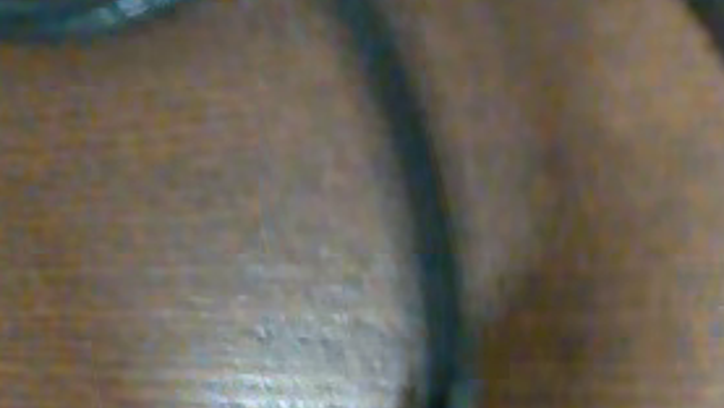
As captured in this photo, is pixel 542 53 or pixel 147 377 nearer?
pixel 542 53

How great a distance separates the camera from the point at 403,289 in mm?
95

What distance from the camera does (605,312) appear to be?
86mm

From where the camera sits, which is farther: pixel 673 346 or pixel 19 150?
pixel 19 150

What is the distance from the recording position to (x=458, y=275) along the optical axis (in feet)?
0.300

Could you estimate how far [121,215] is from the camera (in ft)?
0.354

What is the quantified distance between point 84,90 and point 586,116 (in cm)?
6.0

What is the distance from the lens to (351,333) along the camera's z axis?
99 millimetres

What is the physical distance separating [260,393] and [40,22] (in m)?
0.052

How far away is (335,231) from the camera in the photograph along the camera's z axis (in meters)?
0.096

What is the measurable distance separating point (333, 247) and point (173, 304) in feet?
0.081

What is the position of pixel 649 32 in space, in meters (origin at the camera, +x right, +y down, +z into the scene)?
(0.027, -0.016, 0.077)

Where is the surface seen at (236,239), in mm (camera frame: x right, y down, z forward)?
(-15, 4, 102)

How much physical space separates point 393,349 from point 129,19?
0.048 m

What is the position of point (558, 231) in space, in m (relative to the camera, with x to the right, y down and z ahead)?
(0.020, 0.003, 0.086)

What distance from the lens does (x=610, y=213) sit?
0.083m

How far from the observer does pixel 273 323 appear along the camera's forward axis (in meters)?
0.103

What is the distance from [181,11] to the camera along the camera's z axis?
0.316 feet

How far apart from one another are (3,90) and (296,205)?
0.042 metres

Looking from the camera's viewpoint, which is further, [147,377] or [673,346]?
[147,377]

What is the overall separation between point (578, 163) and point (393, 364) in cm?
3.2
